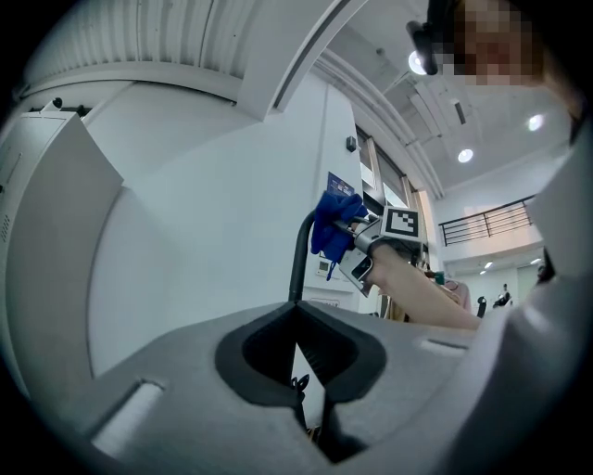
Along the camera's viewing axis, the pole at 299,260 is 0.250 meters out.
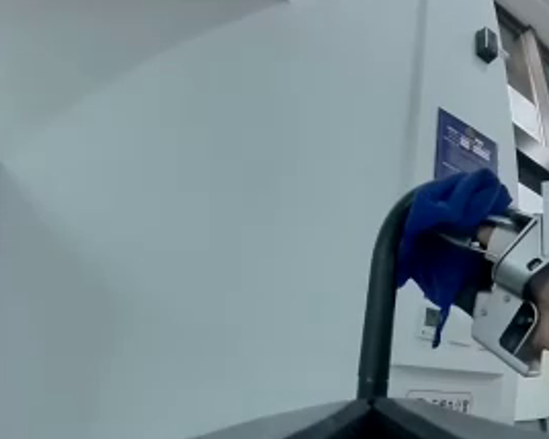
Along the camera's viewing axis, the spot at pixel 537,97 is 1.824 meters out.
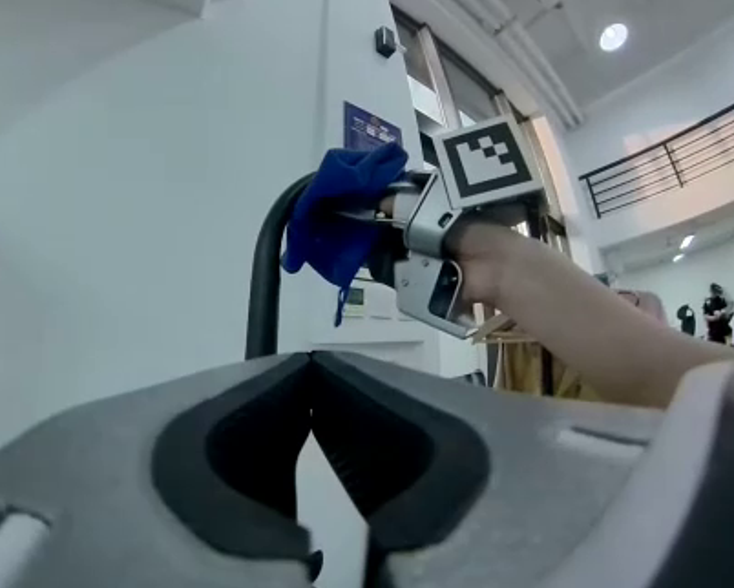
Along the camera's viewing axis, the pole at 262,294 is 0.207 meters out.
